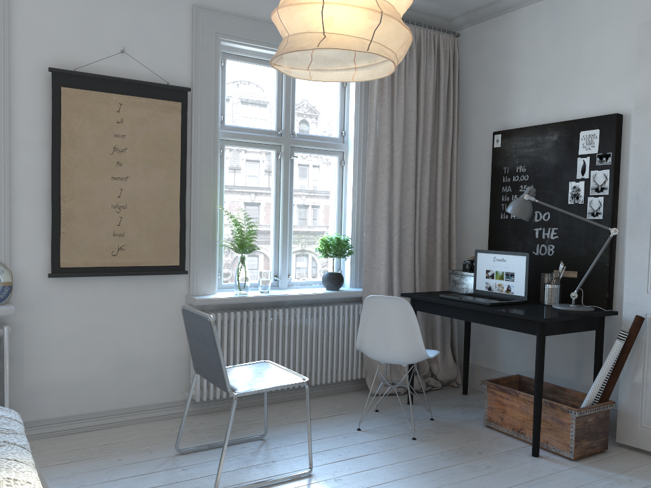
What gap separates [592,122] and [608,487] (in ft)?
6.87

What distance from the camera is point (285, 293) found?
3.94m

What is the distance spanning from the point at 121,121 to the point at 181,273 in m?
0.96

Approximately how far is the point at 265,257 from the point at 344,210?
709mm

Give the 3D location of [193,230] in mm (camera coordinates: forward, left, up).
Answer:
(3692, 819, 81)

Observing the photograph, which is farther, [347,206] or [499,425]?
[347,206]

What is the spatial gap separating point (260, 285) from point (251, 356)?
1.52ft

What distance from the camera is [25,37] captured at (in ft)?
10.4

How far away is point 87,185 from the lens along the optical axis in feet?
11.0

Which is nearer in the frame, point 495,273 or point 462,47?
point 495,273

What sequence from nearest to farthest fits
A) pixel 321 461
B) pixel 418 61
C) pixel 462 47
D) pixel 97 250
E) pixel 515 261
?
pixel 321 461 < pixel 97 250 < pixel 515 261 < pixel 418 61 < pixel 462 47

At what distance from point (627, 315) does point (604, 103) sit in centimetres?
129

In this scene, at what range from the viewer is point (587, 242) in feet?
12.1

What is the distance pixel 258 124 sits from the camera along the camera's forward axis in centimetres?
406

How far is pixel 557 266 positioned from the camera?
3850 millimetres

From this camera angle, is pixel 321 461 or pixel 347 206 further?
pixel 347 206

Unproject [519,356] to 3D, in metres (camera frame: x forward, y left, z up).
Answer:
(4.17, -1.36, -0.79)

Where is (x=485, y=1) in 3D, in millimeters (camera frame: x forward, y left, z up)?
(4259, -1133, 1717)

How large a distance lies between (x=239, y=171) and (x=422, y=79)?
1.50 meters

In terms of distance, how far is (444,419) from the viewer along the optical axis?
12.3ft

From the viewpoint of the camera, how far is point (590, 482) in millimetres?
2877

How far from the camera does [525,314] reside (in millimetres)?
3219

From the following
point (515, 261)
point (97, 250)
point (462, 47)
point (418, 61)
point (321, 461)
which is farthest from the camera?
point (462, 47)
